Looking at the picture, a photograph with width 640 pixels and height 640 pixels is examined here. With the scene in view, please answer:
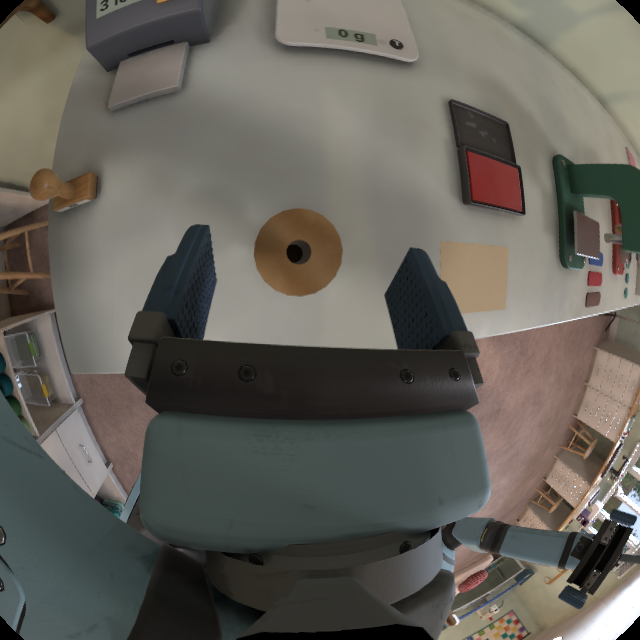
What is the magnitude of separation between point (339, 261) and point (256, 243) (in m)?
0.061

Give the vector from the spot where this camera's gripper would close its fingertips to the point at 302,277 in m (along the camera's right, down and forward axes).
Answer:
(-0.007, -0.002, 0.058)

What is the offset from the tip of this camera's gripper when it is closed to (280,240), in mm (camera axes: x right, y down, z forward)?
(-22, -27, 49)

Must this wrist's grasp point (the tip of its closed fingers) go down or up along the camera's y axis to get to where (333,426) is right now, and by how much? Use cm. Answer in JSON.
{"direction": "down", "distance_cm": 5.4}

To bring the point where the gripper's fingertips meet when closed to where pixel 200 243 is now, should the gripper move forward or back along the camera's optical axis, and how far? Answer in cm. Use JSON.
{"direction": "back", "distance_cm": 3.2}

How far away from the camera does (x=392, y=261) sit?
25.7 cm

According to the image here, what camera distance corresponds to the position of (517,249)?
282 millimetres

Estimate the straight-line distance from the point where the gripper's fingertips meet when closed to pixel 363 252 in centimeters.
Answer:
13.6

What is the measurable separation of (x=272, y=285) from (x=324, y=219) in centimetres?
6.0

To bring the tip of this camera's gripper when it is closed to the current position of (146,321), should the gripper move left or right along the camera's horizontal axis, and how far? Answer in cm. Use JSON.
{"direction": "left", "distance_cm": 4.8}

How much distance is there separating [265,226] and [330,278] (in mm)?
60

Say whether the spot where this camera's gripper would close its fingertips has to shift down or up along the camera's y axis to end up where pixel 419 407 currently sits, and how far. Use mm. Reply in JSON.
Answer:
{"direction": "down", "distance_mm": 52}

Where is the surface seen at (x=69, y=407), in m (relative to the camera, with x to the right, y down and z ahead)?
(-1.383, 0.483, 0.921)

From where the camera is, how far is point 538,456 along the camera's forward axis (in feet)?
6.558

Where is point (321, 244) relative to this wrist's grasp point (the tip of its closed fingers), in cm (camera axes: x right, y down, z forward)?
(0.7, -2.5, 5.5)

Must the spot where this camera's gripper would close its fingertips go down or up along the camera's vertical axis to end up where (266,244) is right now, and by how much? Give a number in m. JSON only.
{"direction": "up", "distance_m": 0.024}

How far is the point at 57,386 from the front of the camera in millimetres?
919

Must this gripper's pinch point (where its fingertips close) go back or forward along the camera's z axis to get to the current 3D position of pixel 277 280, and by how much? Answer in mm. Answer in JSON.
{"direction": "forward", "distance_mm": 55}

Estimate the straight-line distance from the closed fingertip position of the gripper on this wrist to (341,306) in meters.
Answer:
0.134

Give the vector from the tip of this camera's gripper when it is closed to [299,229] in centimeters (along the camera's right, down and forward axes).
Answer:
(-0.9, -3.5, 5.0)
